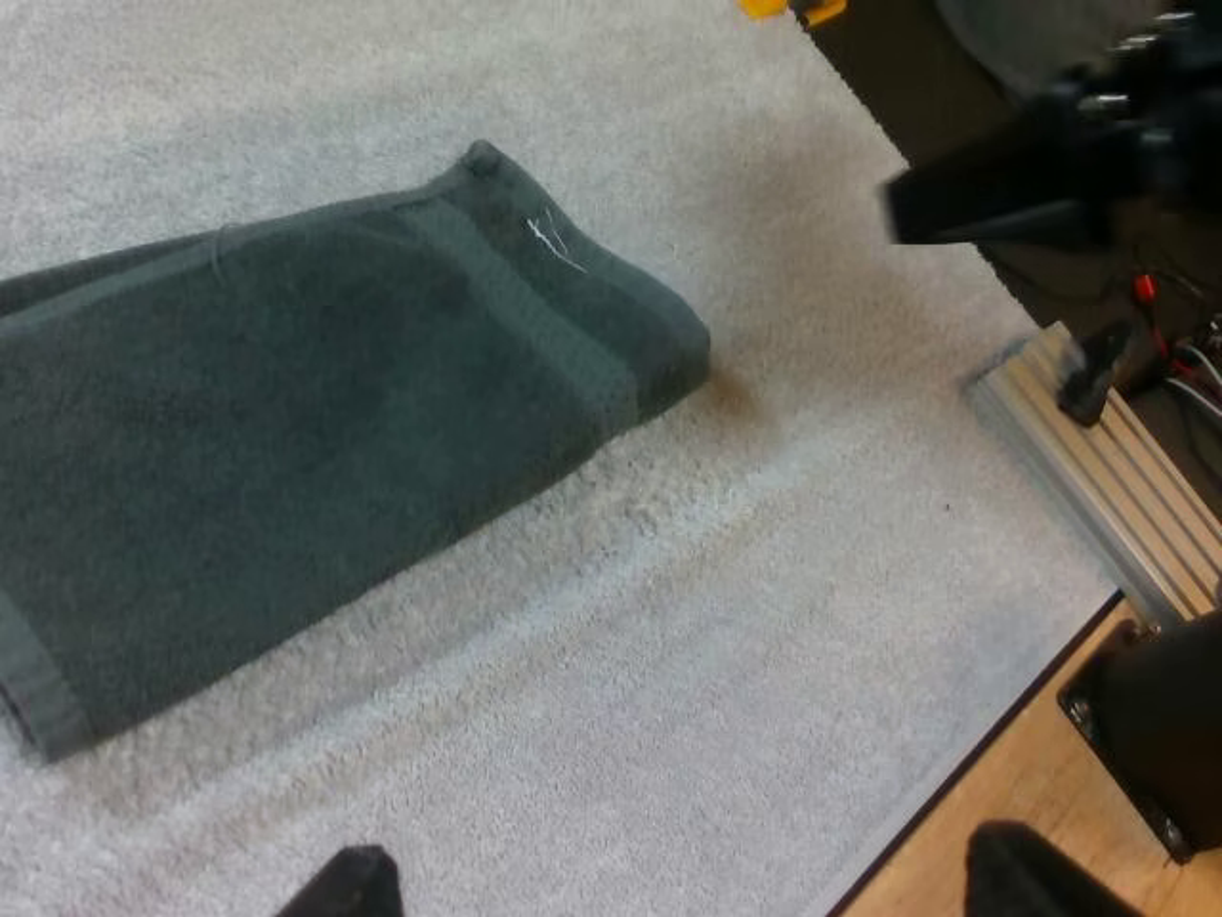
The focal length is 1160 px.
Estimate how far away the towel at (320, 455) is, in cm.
40.7
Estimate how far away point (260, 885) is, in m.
0.328
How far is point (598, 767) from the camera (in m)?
0.396
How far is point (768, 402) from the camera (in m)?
0.516
